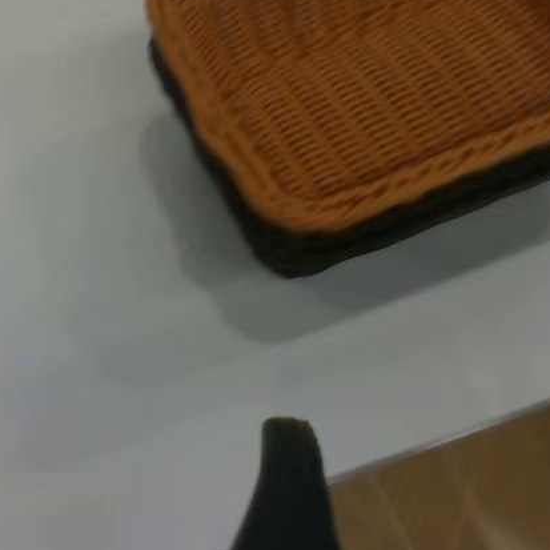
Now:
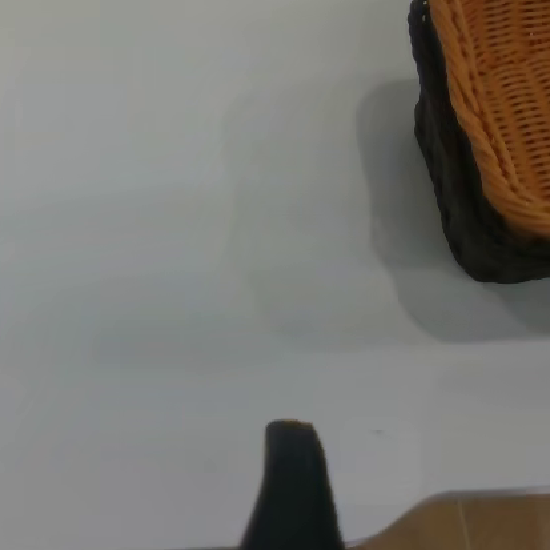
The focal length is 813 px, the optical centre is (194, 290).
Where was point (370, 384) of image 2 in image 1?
[215, 405]
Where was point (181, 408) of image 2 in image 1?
[39, 485]
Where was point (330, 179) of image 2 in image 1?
[130, 220]
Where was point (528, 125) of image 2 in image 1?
[287, 128]
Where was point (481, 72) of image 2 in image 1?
[231, 91]
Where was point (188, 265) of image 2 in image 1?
[12, 341]
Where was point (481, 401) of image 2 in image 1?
[318, 390]
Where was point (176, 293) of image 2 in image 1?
[7, 373]
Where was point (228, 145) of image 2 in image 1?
[23, 214]
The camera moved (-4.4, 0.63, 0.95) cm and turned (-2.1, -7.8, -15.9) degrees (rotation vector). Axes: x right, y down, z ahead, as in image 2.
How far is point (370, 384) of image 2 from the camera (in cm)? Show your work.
In image 1: (215, 405)
Lens distortion: small
Without the rotation = (215, 405) rotated by (2.1, 7.8, 15.9) degrees = (296, 393)
Shift in x = 296 − 370 = -74 px
Pixels from centre = 296 − 194 = 102 px
Depth = (focal length × move right − pixels from centre × move ahead) ÷ shift = (813 × (-4.4) − 102 × 0.95) ÷ (-74) = (-3577.2 − 96.9) ÷ (-74) = -3674.1 ÷ (-74) = 49.6 cm
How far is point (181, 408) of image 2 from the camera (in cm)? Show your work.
In image 1: (39, 485)
Lens distortion: small
Without the rotation = (39, 485) rotated by (2.1, 7.8, 15.9) degrees = (109, 417)
Shift in x = 109 − 181 = -72 px
Pixels from centre = 109 − 194 = -85 px
Depth = (focal length × move right − pixels from centre × move ahead) ÷ shift = (813 × (-4.4) − (-85) × 0.95) ÷ (-72) = (-3577.2 − (-80.75)) ÷ (-72) = -3496.45 ÷ (-72) = 48.6 cm
